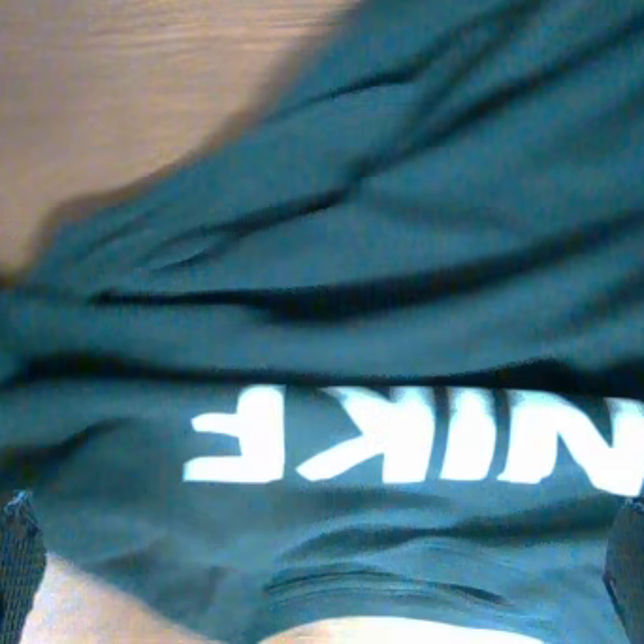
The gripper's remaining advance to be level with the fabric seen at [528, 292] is 0.25 metres.
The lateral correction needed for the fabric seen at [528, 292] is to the right.
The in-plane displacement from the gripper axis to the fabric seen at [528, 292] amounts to 0.12 metres right and 0.07 metres down.
